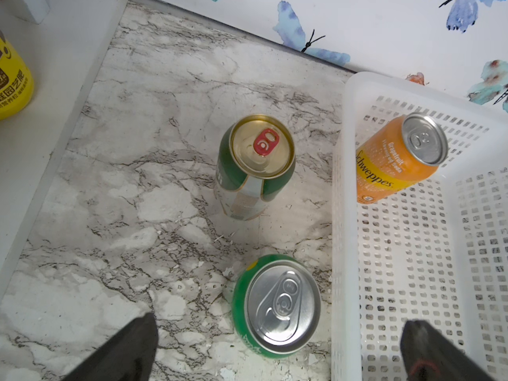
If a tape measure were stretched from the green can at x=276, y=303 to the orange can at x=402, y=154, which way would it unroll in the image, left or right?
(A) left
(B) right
B

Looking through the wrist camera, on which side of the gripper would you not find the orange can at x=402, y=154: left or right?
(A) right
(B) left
B

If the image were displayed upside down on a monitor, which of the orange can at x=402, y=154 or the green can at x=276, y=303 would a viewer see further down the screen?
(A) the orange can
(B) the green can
A

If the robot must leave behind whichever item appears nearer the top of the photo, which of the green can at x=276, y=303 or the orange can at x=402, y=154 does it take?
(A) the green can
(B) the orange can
A

